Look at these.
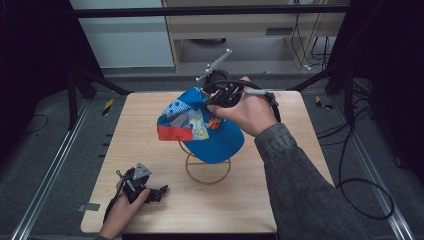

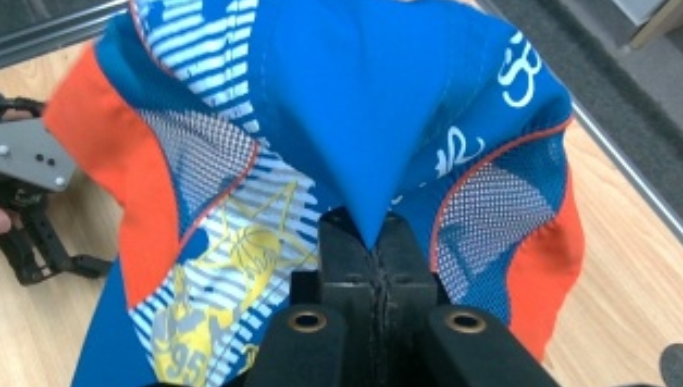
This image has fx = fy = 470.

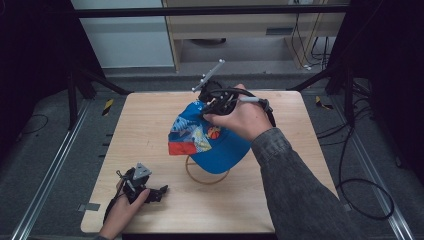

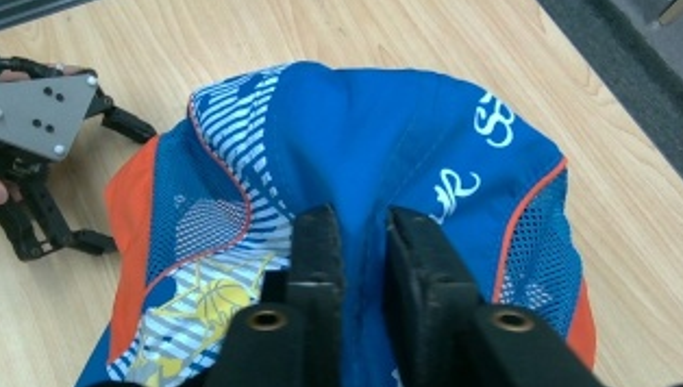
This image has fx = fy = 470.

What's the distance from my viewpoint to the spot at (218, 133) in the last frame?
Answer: 15.1cm
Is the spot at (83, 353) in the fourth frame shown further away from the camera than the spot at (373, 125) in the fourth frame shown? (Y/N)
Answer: Y
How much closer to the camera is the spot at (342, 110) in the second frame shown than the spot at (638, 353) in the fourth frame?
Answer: 28.3cm
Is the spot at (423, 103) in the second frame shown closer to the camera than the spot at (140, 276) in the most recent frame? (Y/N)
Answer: Y
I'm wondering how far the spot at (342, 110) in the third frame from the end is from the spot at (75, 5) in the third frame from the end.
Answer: 143.4cm
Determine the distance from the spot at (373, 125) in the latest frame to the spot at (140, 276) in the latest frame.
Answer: 8.8cm
